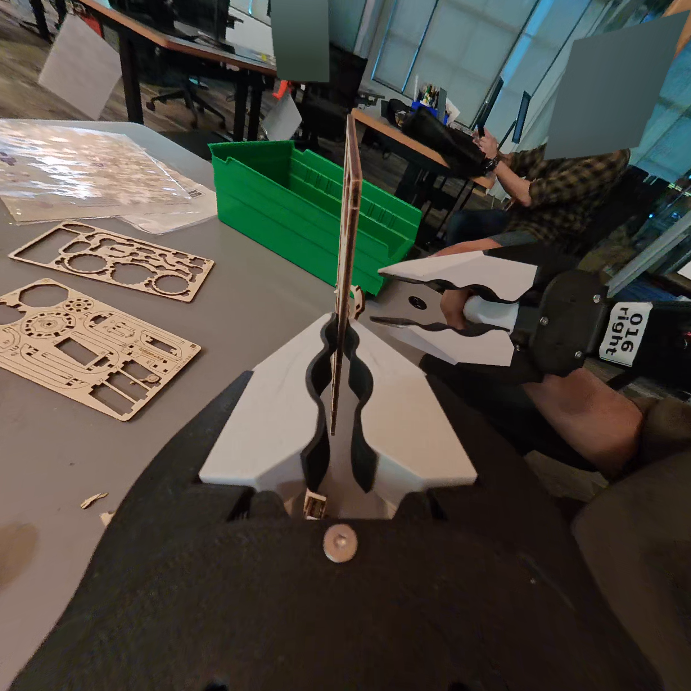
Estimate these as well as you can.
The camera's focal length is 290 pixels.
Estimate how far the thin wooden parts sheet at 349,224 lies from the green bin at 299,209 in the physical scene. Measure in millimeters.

332 millimetres

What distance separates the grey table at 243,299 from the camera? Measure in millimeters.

359 millimetres

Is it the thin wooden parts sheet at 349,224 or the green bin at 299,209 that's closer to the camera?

The thin wooden parts sheet

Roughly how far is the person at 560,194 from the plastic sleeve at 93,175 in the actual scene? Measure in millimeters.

1857 millimetres

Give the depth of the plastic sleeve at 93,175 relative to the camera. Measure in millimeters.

424 millimetres

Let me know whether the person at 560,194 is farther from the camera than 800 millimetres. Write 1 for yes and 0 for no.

1

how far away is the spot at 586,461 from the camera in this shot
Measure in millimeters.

351 millimetres

